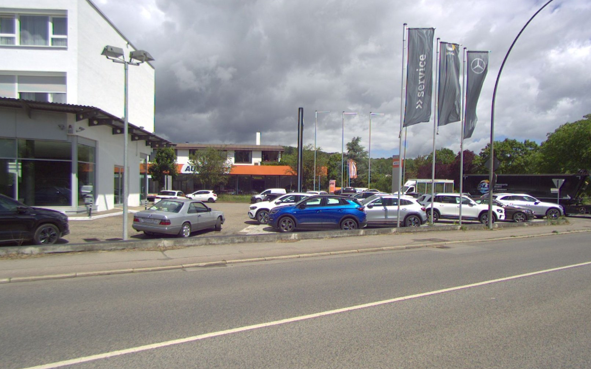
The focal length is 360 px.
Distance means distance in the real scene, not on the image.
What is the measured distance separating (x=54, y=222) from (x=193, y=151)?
3482 cm

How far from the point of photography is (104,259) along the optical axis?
752 centimetres

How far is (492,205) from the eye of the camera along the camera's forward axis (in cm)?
2028

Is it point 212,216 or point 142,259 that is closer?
point 142,259

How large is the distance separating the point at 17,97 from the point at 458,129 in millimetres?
21439

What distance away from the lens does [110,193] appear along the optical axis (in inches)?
870

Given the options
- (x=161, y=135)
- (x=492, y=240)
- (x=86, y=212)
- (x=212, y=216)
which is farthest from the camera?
(x=161, y=135)

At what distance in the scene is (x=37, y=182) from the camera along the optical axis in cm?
1732

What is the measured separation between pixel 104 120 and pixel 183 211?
9428 mm

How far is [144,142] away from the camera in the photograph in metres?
28.2

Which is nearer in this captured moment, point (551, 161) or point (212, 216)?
point (212, 216)

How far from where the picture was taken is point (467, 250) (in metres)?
10.4

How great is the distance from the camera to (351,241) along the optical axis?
36.9 feet

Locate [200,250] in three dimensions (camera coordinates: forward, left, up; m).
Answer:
(8.87, 2.38, -1.59)

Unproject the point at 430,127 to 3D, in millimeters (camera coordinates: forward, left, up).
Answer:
(18403, -6713, 2724)

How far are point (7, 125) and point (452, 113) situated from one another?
21.3 metres

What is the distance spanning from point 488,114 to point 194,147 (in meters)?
34.8

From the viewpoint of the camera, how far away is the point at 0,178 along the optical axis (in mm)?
25424

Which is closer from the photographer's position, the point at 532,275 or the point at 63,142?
the point at 532,275

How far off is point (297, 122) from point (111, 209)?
38.4ft

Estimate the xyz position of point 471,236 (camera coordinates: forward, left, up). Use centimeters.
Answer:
(1371, -654, -187)

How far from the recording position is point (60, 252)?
310 inches

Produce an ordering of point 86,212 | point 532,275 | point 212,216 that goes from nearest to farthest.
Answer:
point 532,275 → point 212,216 → point 86,212
